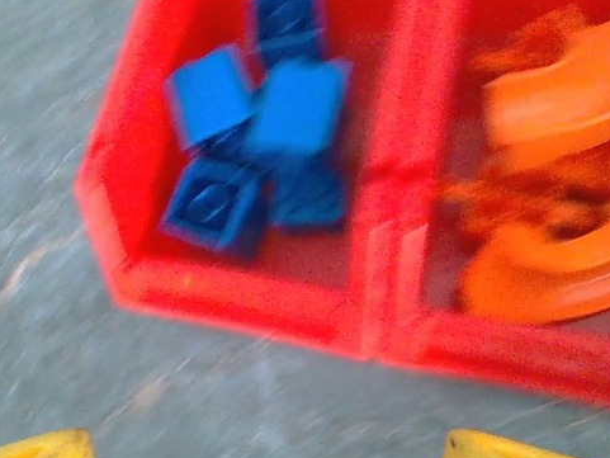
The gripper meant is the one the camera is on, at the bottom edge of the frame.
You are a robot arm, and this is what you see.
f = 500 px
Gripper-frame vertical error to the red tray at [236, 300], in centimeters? It's 3.0cm down in the gripper's frame.
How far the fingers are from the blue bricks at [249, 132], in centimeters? 14.5cm away.
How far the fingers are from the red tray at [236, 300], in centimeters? 11.6cm away.
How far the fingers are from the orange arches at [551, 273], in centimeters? 13.4cm away.
